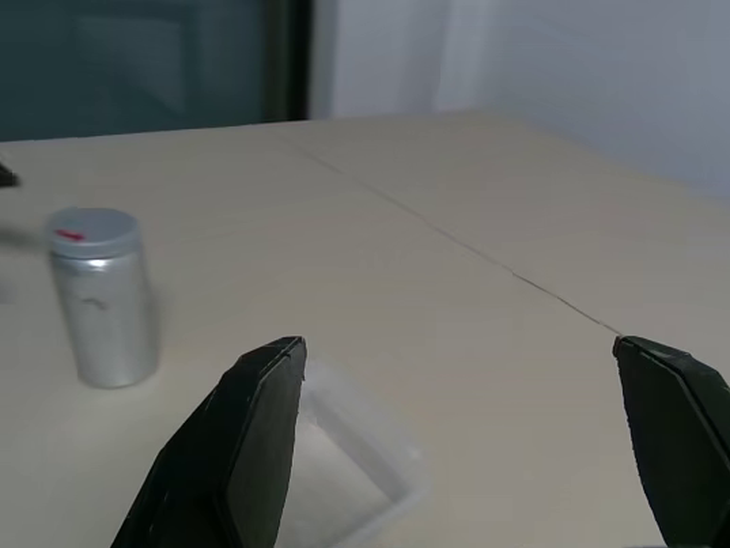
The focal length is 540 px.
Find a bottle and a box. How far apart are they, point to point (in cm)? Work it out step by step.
Bottle: pixel (102, 298), depth ≈ 34.1 cm
Box: pixel (337, 463), depth ≈ 35.7 cm
Offset in the image plane ≈ 18.4 cm
Depth offset = 35.7 − 34.1 = 1.6 cm
Total distance = √(offset in the image plane² + depth offset²) = √(18.4² + 1.6²) = 18.5 cm
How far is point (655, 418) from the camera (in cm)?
10.5
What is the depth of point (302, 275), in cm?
54.5
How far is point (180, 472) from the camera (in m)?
0.077
